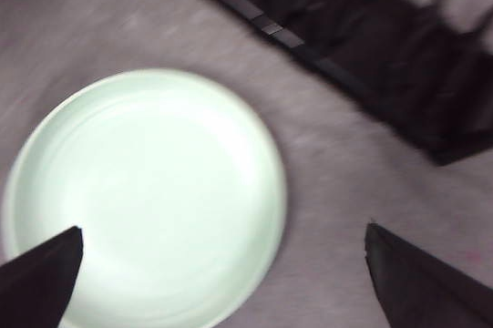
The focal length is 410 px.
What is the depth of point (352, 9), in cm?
38.2
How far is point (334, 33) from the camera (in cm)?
37.3
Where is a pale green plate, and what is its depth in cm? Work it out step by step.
Location: (154, 159)
Endpoints: (69, 99), (227, 316)
Size in the image = √((227 − 69)² + (316 − 99)²) = 268 px
True size ≈ 20.4 cm
Depth = focal length × true size ÷ size in the image = 410 × 20.4 ÷ 268 = 31.2 cm
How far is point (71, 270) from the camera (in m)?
0.114
